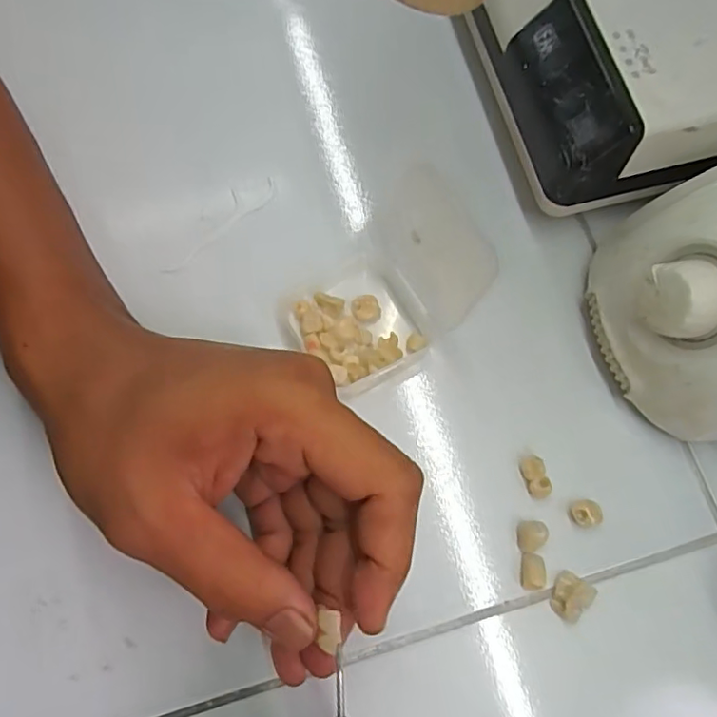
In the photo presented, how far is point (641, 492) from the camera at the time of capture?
0.24 m

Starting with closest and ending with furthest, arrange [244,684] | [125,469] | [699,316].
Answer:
[125,469] < [699,316] < [244,684]

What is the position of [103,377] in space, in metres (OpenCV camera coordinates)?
(-0.084, 0.007, 0.190)

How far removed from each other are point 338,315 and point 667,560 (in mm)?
175

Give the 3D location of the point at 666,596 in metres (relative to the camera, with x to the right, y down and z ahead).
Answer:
(0.127, 0.098, 0.226)

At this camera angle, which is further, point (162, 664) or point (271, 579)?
point (162, 664)

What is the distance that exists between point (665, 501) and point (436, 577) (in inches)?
4.07

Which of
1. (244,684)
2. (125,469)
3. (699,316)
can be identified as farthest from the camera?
(244,684)

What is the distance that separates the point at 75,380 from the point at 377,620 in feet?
0.41

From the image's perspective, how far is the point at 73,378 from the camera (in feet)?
0.63

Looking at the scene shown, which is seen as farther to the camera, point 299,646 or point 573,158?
point 573,158

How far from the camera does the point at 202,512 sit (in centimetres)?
18.0

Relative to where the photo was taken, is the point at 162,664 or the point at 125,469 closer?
the point at 125,469

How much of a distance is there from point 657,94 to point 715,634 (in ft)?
0.70

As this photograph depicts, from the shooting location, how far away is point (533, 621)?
22.7cm

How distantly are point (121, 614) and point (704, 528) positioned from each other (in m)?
0.24

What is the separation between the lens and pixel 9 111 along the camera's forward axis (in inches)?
10.38

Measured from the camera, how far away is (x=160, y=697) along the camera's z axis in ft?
0.73

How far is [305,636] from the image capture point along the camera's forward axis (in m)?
0.18

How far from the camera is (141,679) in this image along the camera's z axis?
22.4 centimetres

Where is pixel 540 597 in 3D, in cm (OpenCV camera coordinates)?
(7.5, 9.8, 22.7)

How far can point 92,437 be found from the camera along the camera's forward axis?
17.8cm
